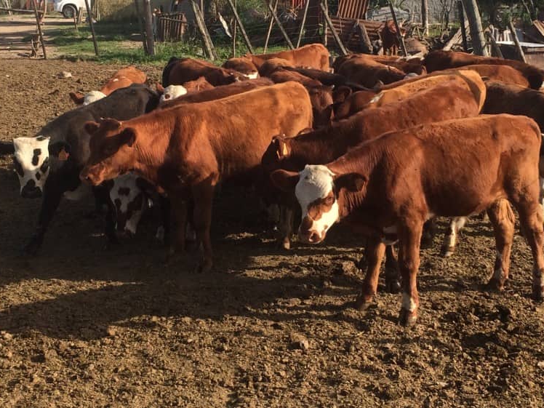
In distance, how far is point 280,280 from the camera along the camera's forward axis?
24.1 ft

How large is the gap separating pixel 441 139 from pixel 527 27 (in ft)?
73.5

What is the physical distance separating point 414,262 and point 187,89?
20.1ft

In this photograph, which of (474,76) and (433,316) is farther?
(474,76)

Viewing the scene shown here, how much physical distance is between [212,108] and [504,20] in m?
21.3

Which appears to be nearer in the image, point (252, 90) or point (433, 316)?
point (433, 316)

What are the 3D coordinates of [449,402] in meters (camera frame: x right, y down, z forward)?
(1.27, 1.43, 5.18)

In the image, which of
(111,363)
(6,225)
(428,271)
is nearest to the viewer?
(111,363)

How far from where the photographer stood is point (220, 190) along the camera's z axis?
10.0 meters

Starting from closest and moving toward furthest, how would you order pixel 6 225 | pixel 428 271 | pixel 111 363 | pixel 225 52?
pixel 111 363 < pixel 428 271 < pixel 6 225 < pixel 225 52

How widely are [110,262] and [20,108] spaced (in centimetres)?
777

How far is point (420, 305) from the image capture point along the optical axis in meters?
6.66

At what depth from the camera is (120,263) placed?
26.5ft

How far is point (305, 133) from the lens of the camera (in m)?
7.59

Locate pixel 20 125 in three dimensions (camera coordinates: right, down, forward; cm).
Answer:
(-461, -144, 1335)

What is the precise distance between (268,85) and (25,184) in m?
3.38

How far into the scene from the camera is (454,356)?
5.77 m

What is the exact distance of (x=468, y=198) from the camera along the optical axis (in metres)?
6.29

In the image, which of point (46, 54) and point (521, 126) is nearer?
point (521, 126)

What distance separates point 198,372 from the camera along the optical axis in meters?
5.67

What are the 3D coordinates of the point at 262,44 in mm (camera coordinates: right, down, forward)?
(-329, -5790, 26274)

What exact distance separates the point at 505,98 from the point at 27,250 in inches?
247

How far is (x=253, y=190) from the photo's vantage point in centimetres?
971
